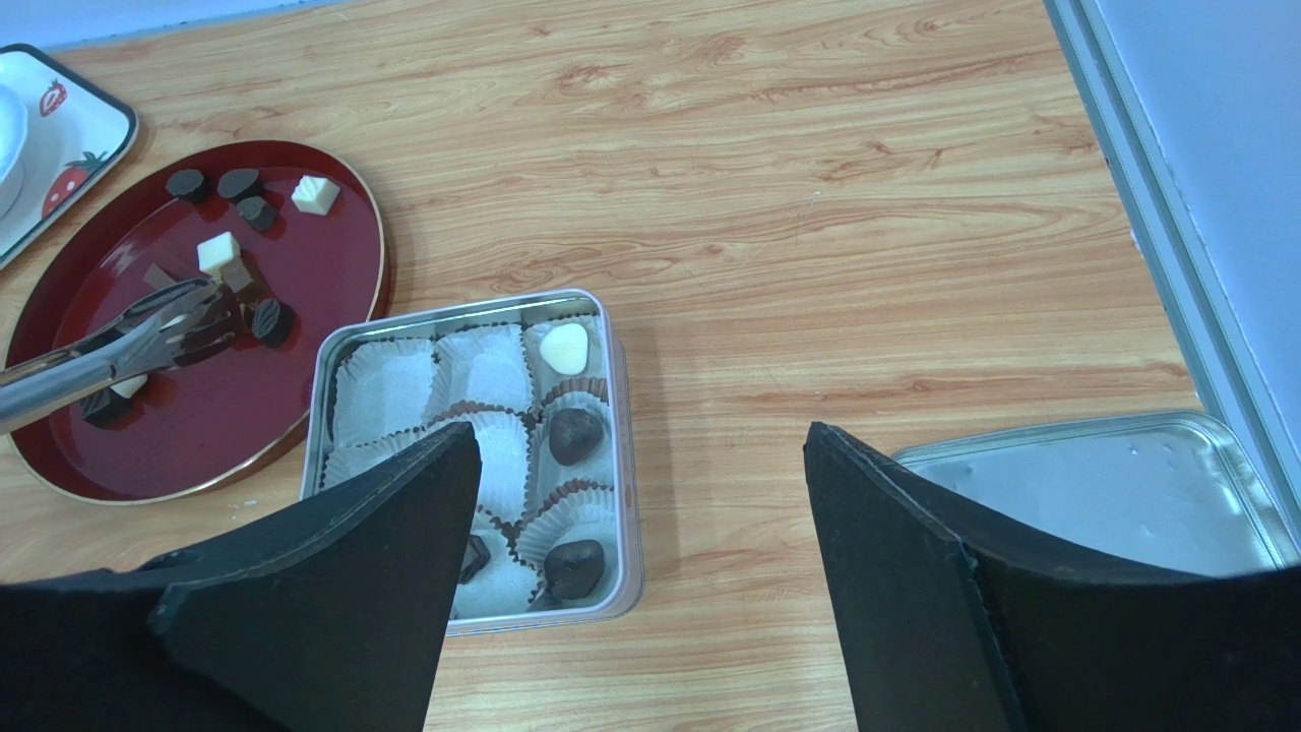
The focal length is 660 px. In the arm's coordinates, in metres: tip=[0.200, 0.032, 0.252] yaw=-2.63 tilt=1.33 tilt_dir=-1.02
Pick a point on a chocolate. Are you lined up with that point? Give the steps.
Chocolate: at (575, 560)
Going straight down, the gripper lands at: (709, 577)
Offset right in the image ≈ -0.071 m
Offset up in the image ≈ 0.007 m
Image right, in the arm's axes = (cos(yaw), sin(yaw)) = (cos(-2.63), sin(-2.63)) = (-0.872, -0.490)
Image up, in the arm's axes = (-sin(yaw), cos(yaw)) = (0.490, -0.872)
Move = offset right * image right + offset up * image up = -0.071 * (-0.872, -0.490) + 0.007 * (0.490, -0.872) = (0.065, 0.029) m
New position = tip + move = (0.200, 0.032) + (0.065, 0.029) = (0.265, 0.061) m
Length of the move = sqrt(0.065^2 + 0.029^2) = 0.071 m
Lined up (within 0.02 m)? 0.071 >= 0.02, so no
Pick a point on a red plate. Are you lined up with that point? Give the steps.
Red plate: at (214, 423)
Going straight down, the gripper lands at: (709, 577)
Offset right in the image ≈ -0.343 m
Offset up in the image ≈ 0.109 m
Image right, in the arm's axes = (cos(yaw), sin(yaw)) = (cos(-2.63), sin(-2.63)) = (-0.872, -0.490)
Image up, in the arm's axes = (-sin(yaw), cos(yaw)) = (0.490, -0.872)
Move = offset right * image right + offset up * image up = -0.343 * (-0.872, -0.490) + 0.109 * (0.490, -0.872) = (0.353, 0.073) m
New position = tip + move = (0.200, 0.032) + (0.353, 0.073) = (0.553, 0.105) m
Length of the move = sqrt(0.353^2 + 0.073^2) = 0.360 m
Lined up (within 0.02 m)? 0.360 >= 0.02, so no
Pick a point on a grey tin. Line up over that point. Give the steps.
Grey tin: at (531, 308)
Going straight down, the gripper lands at: (709, 577)
Offset right in the image ≈ -0.101 m
Offset up in the image ≈ 0.157 m
Image right, in the arm's axes = (cos(yaw), sin(yaw)) = (cos(-2.63), sin(-2.63)) = (-0.872, -0.490)
Image up, in the arm's axes = (-sin(yaw), cos(yaw)) = (0.490, -0.872)
Move = offset right * image right + offset up * image up = -0.101 * (-0.872, -0.490) + 0.157 * (0.490, -0.872) = (0.165, -0.087) m
New position = tip + move = (0.200, 0.032) + (0.165, -0.087) = (0.365, -0.055) m
Length of the move = sqrt(0.165^2 + (-0.087)^2) = 0.187 m
Lined up already (within 0.02 m)? 0.187 >= 0.02, so no
